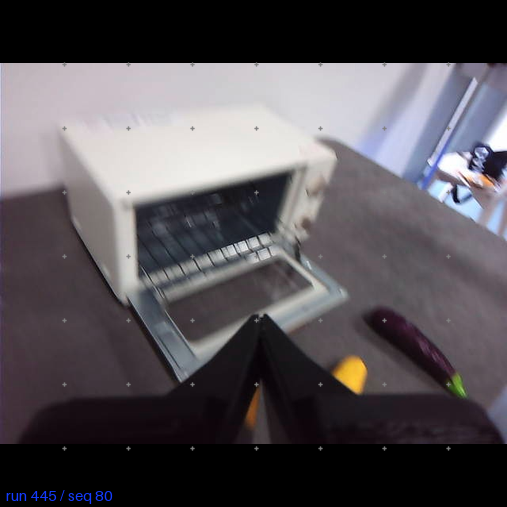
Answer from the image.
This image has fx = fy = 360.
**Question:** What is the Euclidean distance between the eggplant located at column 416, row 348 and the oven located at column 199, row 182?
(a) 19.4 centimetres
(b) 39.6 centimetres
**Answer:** (b)

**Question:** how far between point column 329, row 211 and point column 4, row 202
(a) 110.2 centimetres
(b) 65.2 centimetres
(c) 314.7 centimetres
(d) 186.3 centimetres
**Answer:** (b)

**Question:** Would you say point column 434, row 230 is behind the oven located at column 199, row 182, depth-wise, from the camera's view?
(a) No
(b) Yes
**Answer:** (b)

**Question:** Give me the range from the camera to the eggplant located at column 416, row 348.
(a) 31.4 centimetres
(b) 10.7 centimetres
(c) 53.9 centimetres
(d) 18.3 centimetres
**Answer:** (c)

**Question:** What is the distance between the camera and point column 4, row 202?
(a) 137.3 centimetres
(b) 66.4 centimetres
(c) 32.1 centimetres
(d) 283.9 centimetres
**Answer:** (b)

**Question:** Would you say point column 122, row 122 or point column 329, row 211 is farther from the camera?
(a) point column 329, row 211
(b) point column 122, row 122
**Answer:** (a)

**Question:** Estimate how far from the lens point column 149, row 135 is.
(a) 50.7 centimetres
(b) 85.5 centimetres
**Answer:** (a)

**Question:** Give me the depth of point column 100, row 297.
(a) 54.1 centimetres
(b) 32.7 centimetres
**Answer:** (a)

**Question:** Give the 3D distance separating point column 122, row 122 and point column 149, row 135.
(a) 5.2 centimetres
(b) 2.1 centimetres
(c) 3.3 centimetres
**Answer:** (a)

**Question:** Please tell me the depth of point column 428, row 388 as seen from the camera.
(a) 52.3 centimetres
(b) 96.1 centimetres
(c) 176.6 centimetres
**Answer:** (a)

